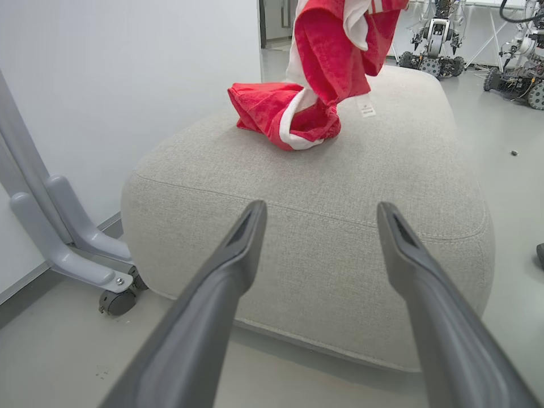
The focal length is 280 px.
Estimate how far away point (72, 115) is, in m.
0.563
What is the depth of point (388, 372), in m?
0.490
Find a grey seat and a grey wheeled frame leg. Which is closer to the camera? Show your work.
Grey seat: pixel (318, 186), depth ≈ 35.4 cm
Grey wheeled frame leg: pixel (63, 249), depth ≈ 56.9 cm
Depths: 35.4 < 56.9
Closer to the camera: grey seat
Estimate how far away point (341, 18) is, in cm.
28.5
